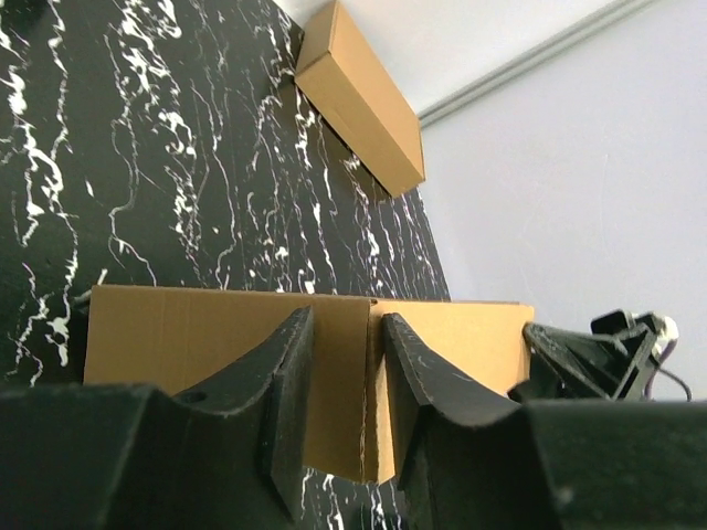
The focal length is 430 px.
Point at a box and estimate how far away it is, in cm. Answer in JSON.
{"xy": [343, 76], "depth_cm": 57.5}
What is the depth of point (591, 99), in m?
0.79
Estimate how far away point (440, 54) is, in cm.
82.3
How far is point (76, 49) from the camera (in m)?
0.31
